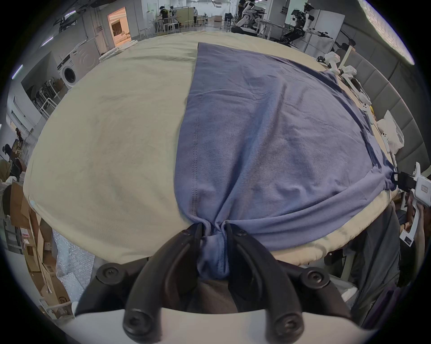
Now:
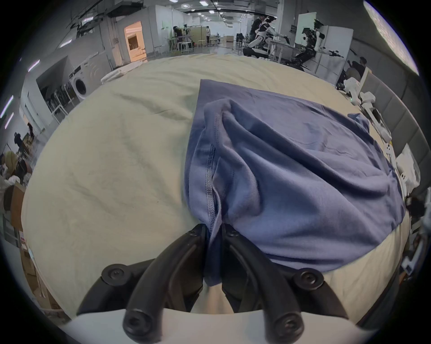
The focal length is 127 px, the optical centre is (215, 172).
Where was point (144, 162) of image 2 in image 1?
[168, 75]
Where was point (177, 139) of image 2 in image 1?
[187, 67]
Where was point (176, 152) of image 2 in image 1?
[188, 70]
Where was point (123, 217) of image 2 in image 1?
[154, 94]
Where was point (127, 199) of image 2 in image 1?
[158, 88]
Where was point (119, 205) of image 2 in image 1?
[151, 91]
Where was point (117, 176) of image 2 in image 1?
[148, 83]
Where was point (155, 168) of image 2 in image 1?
[176, 76]
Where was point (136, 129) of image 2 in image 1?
[156, 67]
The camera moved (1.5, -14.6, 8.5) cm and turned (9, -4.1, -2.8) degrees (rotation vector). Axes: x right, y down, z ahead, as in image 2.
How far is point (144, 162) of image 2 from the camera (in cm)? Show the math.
Match in image 1: (168, 75)
Lens distortion: too large to triangulate
Estimated depth ~ 13.4 cm
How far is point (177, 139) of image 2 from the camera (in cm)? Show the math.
Match in image 1: (187, 67)
Lens distortion: too large to triangulate
Estimated depth ~ 15.1 cm
